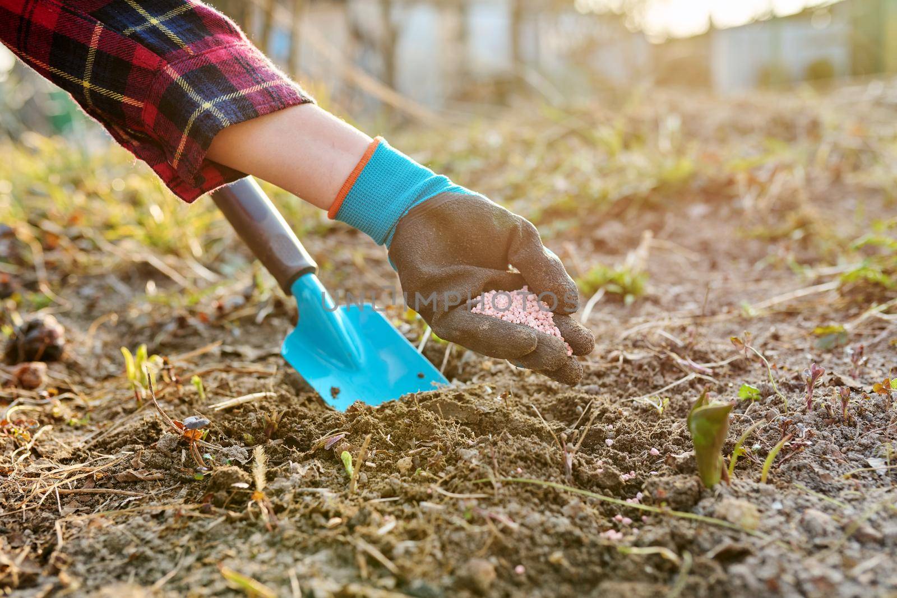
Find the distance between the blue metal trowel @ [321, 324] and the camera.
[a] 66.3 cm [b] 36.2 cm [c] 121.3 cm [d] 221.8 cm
a
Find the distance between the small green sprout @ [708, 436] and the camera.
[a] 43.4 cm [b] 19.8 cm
a
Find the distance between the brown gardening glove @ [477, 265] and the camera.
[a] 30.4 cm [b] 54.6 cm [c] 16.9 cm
b
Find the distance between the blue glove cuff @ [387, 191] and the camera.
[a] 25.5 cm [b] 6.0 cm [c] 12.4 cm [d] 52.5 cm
d
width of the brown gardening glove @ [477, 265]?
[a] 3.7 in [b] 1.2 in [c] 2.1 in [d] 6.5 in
a
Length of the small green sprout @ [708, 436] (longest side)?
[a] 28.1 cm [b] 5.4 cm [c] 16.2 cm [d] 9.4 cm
b
